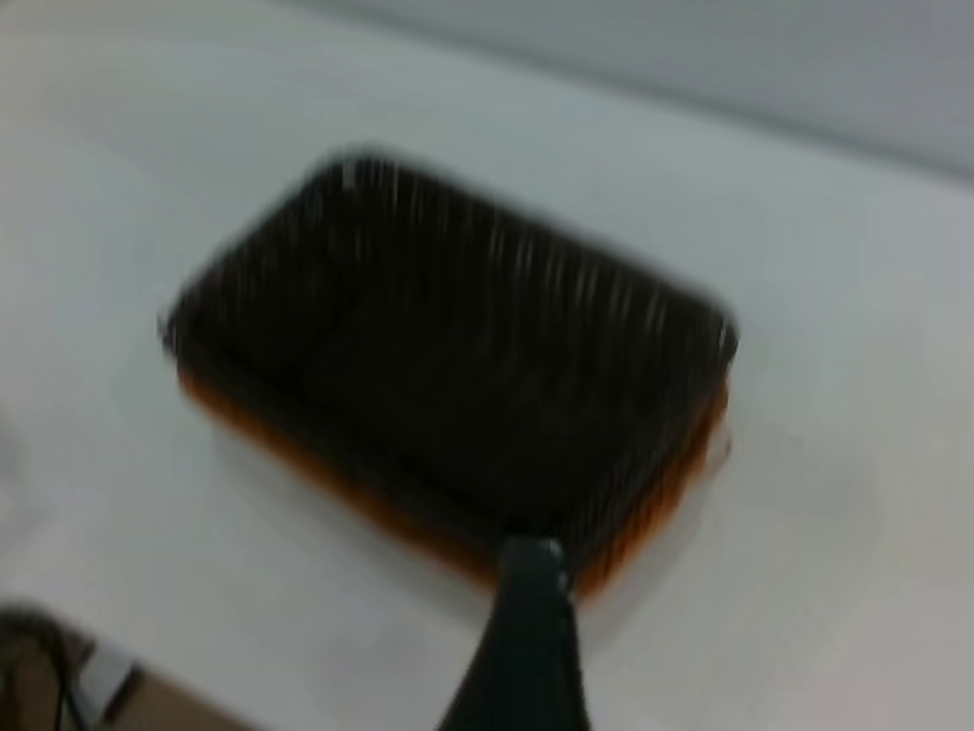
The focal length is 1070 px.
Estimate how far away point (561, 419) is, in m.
0.677
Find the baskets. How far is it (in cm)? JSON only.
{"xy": [456, 398], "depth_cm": 69.5}
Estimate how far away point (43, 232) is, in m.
0.853
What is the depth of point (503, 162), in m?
0.834
